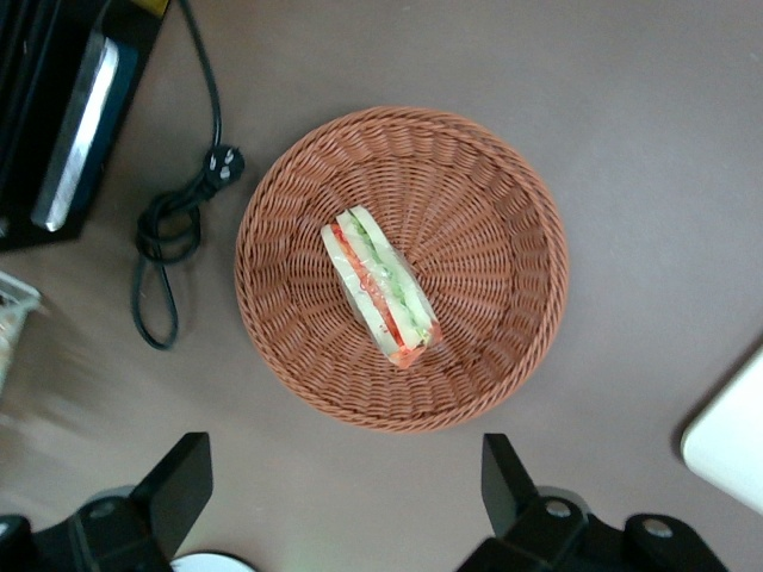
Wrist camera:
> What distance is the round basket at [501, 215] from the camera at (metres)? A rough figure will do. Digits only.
0.43
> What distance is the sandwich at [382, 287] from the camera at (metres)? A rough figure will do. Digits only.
0.37
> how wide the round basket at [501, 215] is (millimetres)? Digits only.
288
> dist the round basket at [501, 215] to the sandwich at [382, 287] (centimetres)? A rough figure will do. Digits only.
14
